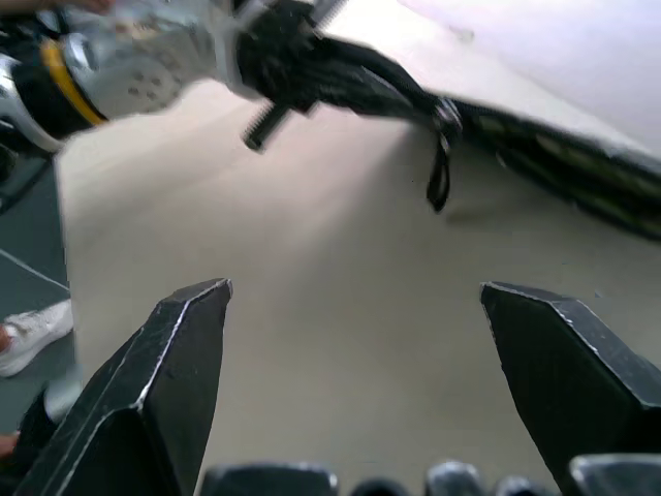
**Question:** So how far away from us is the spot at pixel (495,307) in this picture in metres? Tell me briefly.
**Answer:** Looking through the camera, the spot at pixel (495,307) is about 0.097 m away.

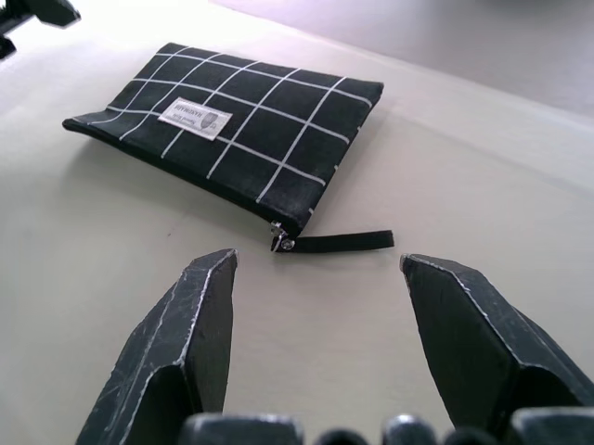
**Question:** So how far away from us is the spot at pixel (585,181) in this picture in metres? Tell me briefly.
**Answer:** Looking through the camera, the spot at pixel (585,181) is about 0.209 m away.

